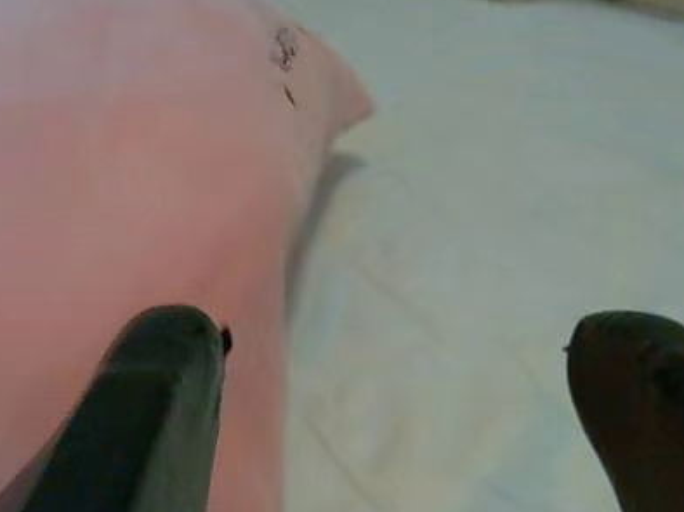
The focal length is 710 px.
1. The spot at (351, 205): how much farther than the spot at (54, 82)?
22.3 cm
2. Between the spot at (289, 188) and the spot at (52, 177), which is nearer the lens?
The spot at (52, 177)
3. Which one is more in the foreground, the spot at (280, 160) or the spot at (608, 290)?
The spot at (280, 160)
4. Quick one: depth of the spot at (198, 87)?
27.7 cm
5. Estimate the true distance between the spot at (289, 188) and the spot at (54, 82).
9.1 cm
